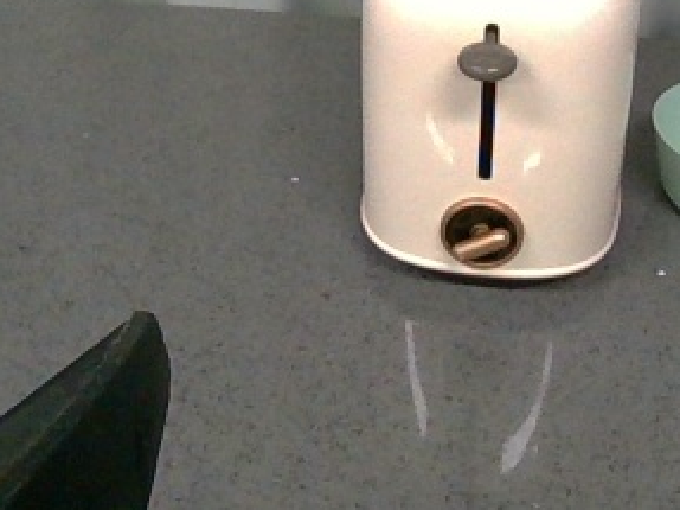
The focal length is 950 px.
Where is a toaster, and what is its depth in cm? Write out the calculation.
Location: (503, 46)
Edges: (362, 65), (630, 68)
Size in pixels = sqrt((630 - 362)^2 + (68 - 65)^2) = 268 px
True size: about 12.0 cm
Depth = focal length * true size / size in pixels = 950 * 12.0 / 268 = 42.5 cm
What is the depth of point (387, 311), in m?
0.465
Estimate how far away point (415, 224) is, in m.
0.455
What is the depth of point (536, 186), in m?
0.432
